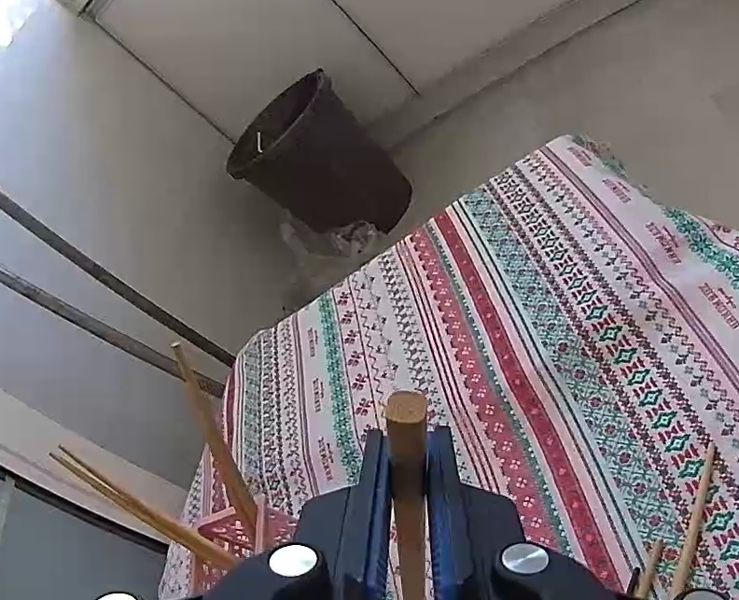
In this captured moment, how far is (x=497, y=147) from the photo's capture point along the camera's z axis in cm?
105.0

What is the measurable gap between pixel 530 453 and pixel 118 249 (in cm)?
77.1

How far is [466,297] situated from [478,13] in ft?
2.71

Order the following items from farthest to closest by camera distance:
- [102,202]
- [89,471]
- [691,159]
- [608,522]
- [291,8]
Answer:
[291,8]
[102,202]
[691,159]
[89,471]
[608,522]

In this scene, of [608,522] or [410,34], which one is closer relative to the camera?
[608,522]

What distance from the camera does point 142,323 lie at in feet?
2.82

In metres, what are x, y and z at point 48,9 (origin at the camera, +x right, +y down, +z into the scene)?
(-0.673, -0.597, 0.946)

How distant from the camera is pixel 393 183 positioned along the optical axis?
1106 millimetres

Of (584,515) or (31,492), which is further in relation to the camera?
(31,492)

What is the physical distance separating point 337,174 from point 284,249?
279 millimetres

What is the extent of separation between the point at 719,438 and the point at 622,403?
0.226 feet

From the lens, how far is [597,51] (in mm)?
1002

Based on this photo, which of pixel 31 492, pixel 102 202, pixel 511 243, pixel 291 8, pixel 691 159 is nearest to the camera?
pixel 511 243

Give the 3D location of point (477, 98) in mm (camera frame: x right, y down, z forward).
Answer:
(232, -443, 1193)

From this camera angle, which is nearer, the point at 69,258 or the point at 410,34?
the point at 69,258

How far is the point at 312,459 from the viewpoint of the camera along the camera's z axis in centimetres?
47.7

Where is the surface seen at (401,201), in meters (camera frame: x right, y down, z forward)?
(0.062, -0.194, 1.119)

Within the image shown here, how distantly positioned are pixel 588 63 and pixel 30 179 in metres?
1.03

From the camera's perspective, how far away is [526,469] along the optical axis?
342 millimetres

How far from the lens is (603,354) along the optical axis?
1.132 feet

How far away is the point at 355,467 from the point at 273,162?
67.4cm

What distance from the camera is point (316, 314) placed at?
60.1 centimetres

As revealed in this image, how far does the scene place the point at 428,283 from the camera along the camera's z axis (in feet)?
1.66
